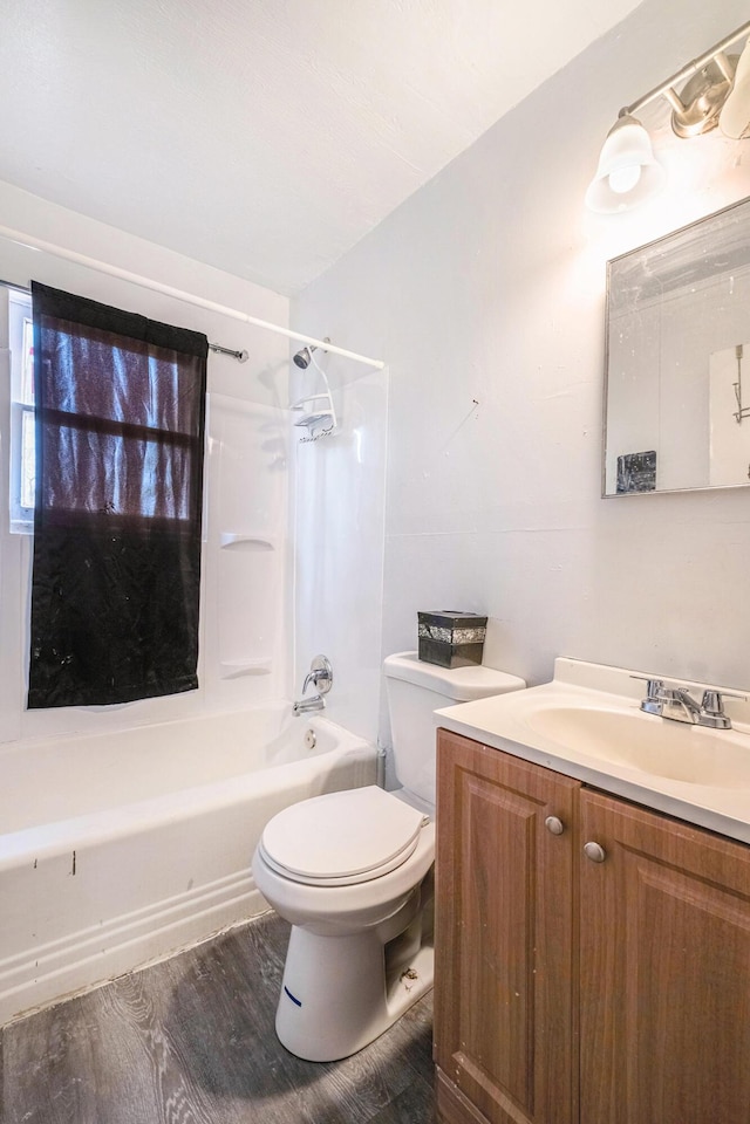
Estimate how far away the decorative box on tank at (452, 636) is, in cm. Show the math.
Edges: (418, 640), (485, 640)
Real span ≈ 19.4 cm
Span in pixels = 485 - 418 = 67 px
Focal length ≈ 490 px
Depth = focal length × real span / span in pixels = 490 × 19.4 / 67 = 141.9 cm
